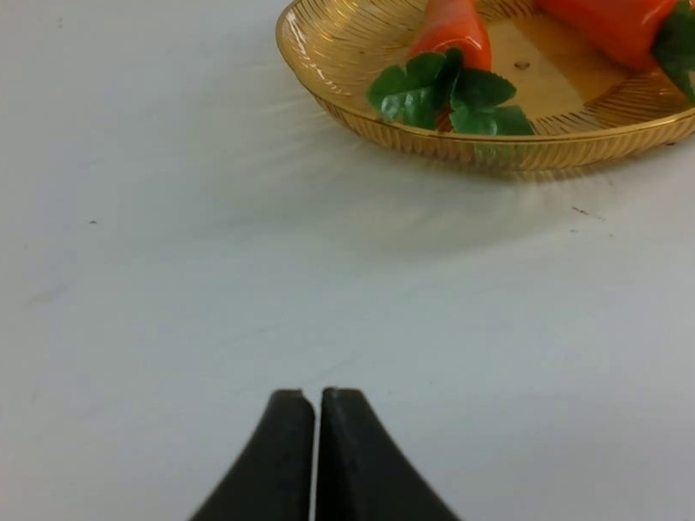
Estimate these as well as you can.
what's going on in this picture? a dark two-fingered gripper points across a pale surface toward an amber ribbed dish holding shiny red-orange vegetable-like items with green leaves.
Which would the camera see as farther away: the amber plate located at 602,146 or point 144,492? Reply in plain English. The amber plate located at 602,146 is the farther one.
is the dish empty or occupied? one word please occupied
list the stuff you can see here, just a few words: amber dish, red-orange items with green leaves, gripper tips, pale surface
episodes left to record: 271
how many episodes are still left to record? there are 271 episodes left to record.
What's the depth of point 264,236 in this frame? Roughly is fine. Reply in plain English. 34 centimetres from the camera.
